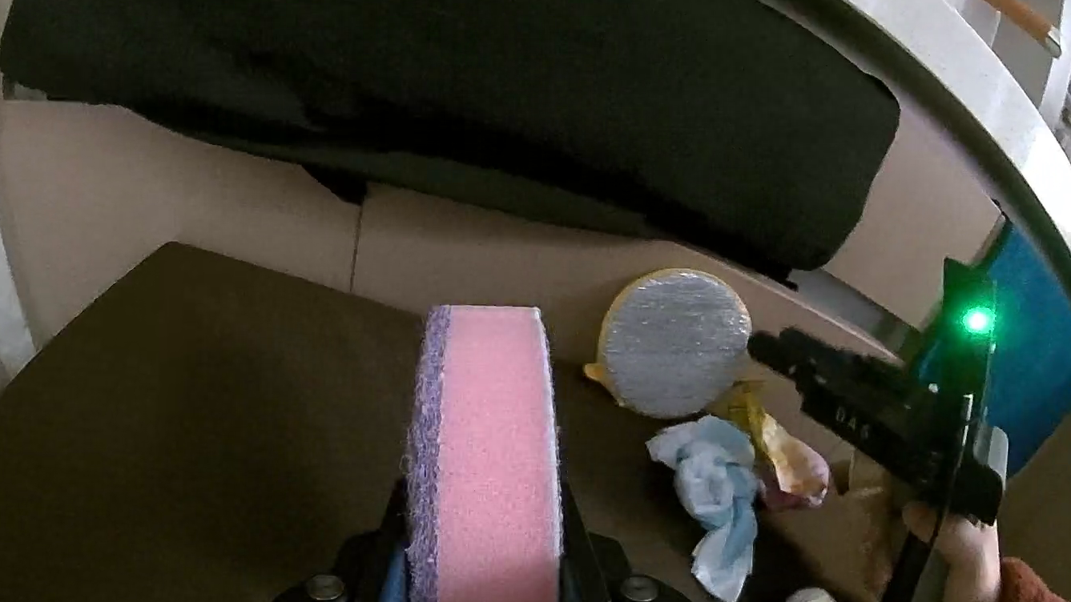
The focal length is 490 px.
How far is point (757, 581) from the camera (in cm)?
24.2
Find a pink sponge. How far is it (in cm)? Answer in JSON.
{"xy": [485, 519], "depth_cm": 8.4}
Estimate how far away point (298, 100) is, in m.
0.233
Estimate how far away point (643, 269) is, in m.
0.302
